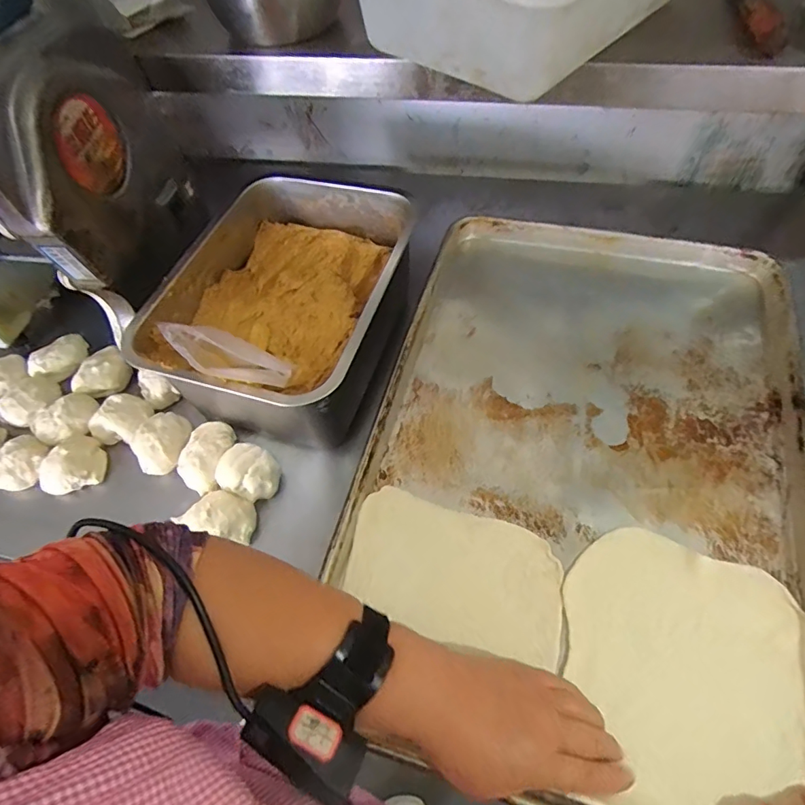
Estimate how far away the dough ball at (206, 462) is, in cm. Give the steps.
Opposite edges: (220, 421), (192, 490)
Actual size: about 9.0 cm
Apparent size = sqrt((220 - 192)^2 + (490 - 421)^2) = 74 px
Focal length: about 490 px
Distance from the camera = focal length * actual size / apparent size = 490 * 9.0 / 74 = 59.6 cm
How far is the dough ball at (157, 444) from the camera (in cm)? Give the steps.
Opposite edges: (173, 412), (145, 473)
Actual size: about 8.4 cm
Apparent size = sqrt((173 - 145)^2 + (473 - 412)^2) = 67 px
Distance from the camera = focal length * actual size / apparent size = 490 * 8.4 / 67 = 61.4 cm
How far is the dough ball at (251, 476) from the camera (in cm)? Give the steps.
Opposite edges: (218, 461), (279, 488)
Actual size: about 8.0 cm
Apparent size = sqrt((279 - 218)^2 + (488 - 461)^2) = 67 px
Distance from the camera = focal length * actual size / apparent size = 490 * 8.0 / 67 = 58.5 cm
